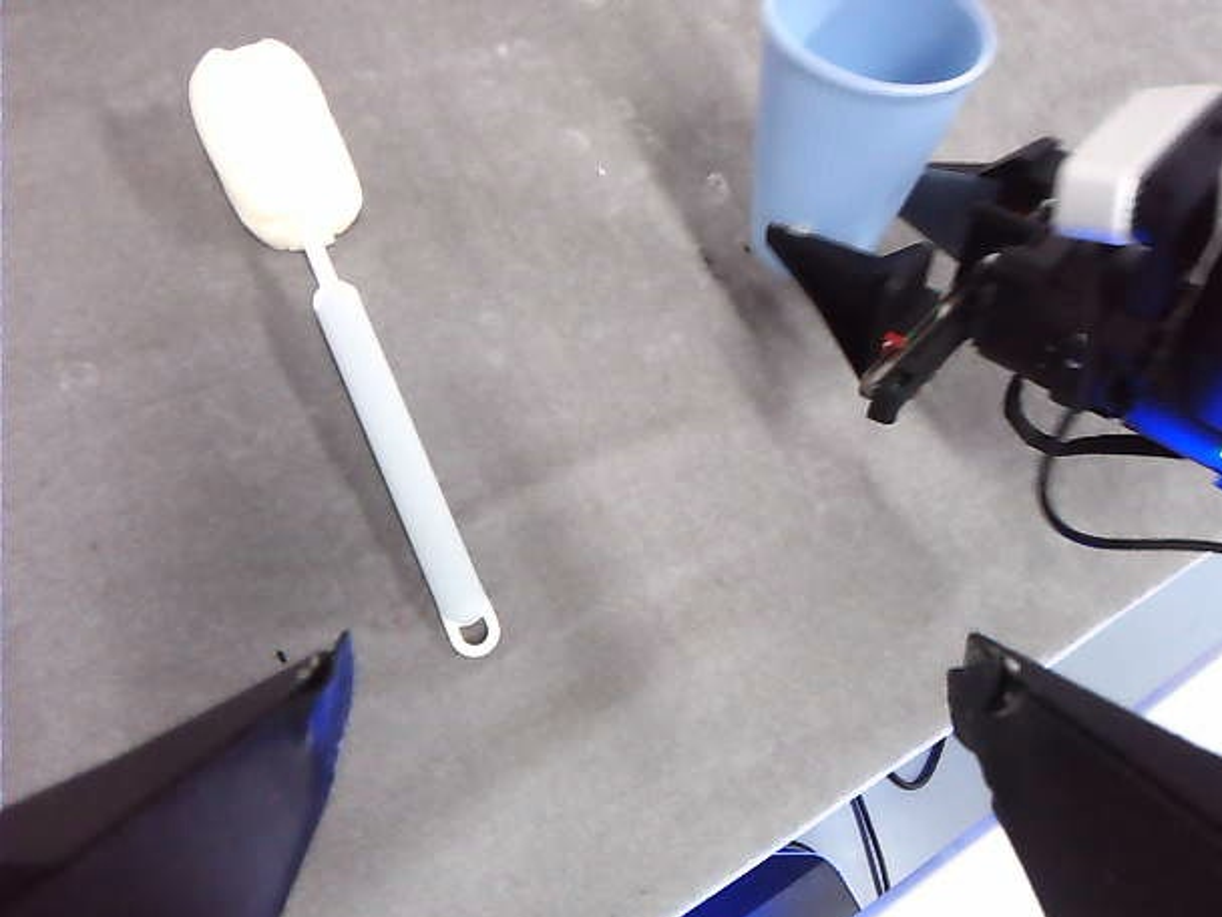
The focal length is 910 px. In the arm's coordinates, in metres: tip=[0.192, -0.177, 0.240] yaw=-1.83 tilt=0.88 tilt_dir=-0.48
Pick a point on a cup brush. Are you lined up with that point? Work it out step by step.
Cup brush: pixel (394, 443)
Going straight down, the gripper lands at: (495, 852)
Gap right in the picture ≈ -0.054 m
Gap up in the picture ≈ 0.147 m
Picture right, in the arm's axes = (cos(yaw), sin(yaw)) = (cos(-1.83), sin(-1.83)) = (-0.256, -0.967)
Picture up, in the arm's axes = (-sin(yaw), cos(yaw)) = (0.967, -0.256)
Move = gap right · picture right + gap up · picture up = -0.054 · (-0.256, -0.967) + 0.147 · (0.967, -0.256) = (0.156, 0.015) m
Goal = tip + move = (0.192, -0.177) + (0.156, 0.015) = (0.348, -0.162) m
Distance to move = √(0.156² + 0.015²) = 0.157 m
Lined up (within 0.02 m)? 0.157 ≥ 0.02, so no
